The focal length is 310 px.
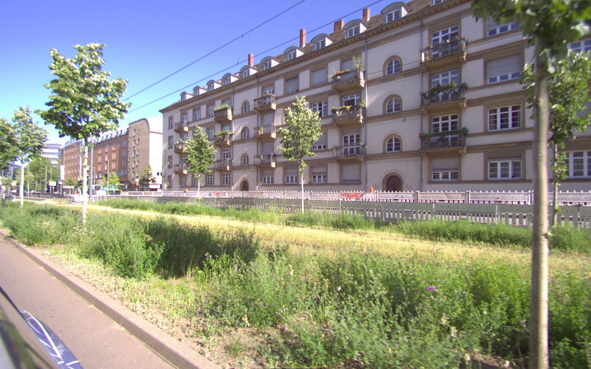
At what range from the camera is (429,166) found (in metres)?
23.0

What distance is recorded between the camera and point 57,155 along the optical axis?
3607cm

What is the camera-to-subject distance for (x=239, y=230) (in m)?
11.7

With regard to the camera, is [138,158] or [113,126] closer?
[113,126]

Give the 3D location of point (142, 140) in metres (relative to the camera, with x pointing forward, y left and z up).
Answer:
(76.59, 36.98, 10.39)

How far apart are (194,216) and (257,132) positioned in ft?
58.8

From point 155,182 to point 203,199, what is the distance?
57.8 meters

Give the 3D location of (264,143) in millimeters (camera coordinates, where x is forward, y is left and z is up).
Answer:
(35223, 3000, 4486)

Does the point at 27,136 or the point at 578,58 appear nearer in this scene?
the point at 578,58

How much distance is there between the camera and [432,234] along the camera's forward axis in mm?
10093

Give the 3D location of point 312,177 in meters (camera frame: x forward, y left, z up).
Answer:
(30.59, -2.18, 0.56)

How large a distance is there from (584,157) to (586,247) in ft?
45.2

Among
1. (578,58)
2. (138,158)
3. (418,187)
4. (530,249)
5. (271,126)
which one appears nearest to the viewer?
(578,58)

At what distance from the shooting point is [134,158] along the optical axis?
79260 millimetres

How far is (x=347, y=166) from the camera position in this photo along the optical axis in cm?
2792

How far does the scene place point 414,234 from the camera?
11087mm

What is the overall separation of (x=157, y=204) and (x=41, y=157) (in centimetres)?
1347

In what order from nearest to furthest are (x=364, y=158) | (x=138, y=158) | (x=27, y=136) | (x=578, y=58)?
(x=578, y=58)
(x=27, y=136)
(x=364, y=158)
(x=138, y=158)

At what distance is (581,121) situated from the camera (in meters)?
8.61

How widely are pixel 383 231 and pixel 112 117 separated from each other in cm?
981

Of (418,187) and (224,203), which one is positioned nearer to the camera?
(224,203)

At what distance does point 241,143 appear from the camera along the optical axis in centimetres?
3788

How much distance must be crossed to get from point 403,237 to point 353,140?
21696 millimetres
